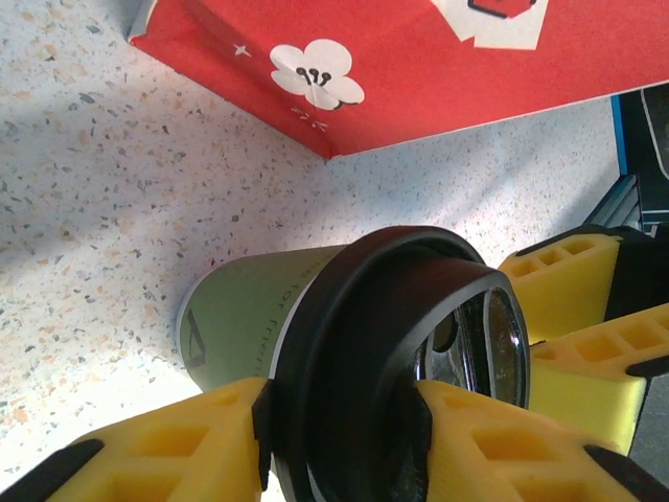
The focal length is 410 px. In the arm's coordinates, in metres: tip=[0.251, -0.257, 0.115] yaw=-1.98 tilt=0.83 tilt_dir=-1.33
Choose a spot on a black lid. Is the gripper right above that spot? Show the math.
Black lid: at (361, 335)
Spot straight below the gripper: (340, 400)
Error right in the image ~ -0.001 m
Error up in the image ~ 0.016 m
Image right, in the arm's axes = (cos(yaw), sin(yaw)) = (cos(-1.98), sin(-1.98)) = (-0.398, -0.917)
Image up, in the arm's axes = (-sin(yaw), cos(yaw)) = (0.917, -0.398)
Move = error right * image right + error up * image up = -0.001 * (-0.398, -0.917) + 0.016 * (0.917, -0.398) = (0.015, -0.005) m
Goal = tip + move = (0.251, -0.257) + (0.015, -0.005) = (0.266, -0.262) m
Length of the move = sqrt(0.015**2 + (-0.005)**2) = 0.016 m
Lined up (within 0.02 m)? 0.016 < 0.02, so yes
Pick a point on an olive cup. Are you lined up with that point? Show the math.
Olive cup: at (246, 314)
Spot straight below the gripper: (340, 400)
Error right in the image ~ -0.003 m
Error up in the image ~ 0.014 m
Image right, in the arm's axes = (cos(yaw), sin(yaw)) = (cos(-1.98), sin(-1.98)) = (-0.398, -0.917)
Image up, in the arm's axes = (-sin(yaw), cos(yaw)) = (0.917, -0.398)
Move = error right * image right + error up * image up = -0.003 * (-0.398, -0.917) + 0.014 * (0.917, -0.398) = (0.014, -0.003) m
Goal = tip + move = (0.251, -0.257) + (0.014, -0.003) = (0.265, -0.260) m
Length of the move = sqrt(0.014**2 + (-0.003)**2) = 0.014 m
Lined up (within 0.02 m)? 0.014 < 0.02, so yes
